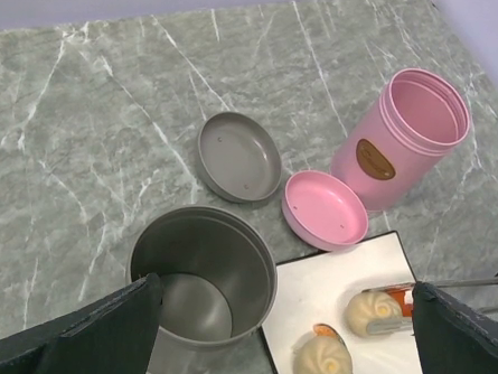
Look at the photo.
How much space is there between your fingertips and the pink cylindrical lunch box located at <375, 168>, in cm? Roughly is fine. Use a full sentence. From the end effector fingertips to the pink cylindrical lunch box located at <375, 168> it is 39 centimetres.
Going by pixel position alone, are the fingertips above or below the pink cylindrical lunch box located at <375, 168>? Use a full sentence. In the image, the fingertips are below the pink cylindrical lunch box located at <375, 168>.
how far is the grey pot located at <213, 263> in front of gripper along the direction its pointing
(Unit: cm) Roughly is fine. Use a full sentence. Measured along the approach axis, the fingertips are short of the grey pot located at <213, 263> by 16 centimetres.
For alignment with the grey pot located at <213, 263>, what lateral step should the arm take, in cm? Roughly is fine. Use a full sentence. The lateral move that lines the hand up with the grey pot located at <213, 263> is 8 centimetres left.
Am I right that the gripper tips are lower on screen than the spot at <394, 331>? No.
